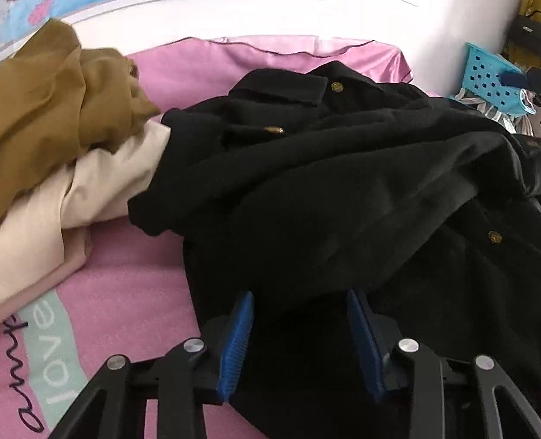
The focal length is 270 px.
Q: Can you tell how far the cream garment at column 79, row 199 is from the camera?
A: about 12.4 centimeters
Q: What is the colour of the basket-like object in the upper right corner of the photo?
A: The basket-like object is turquoise.
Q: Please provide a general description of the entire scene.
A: A black garment with metallic buttons lies loosely bunched on a pink patterned cloth, with brown and cream fabrics beside it on the left. Dark gripper fingers extend into view from the bottom edge. A turquoise basket-like object is partly visible in the upper right corner.
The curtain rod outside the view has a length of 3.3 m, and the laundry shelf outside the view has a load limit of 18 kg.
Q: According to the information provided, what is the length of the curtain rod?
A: 3.3 m
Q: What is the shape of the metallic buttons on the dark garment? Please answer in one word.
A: Round
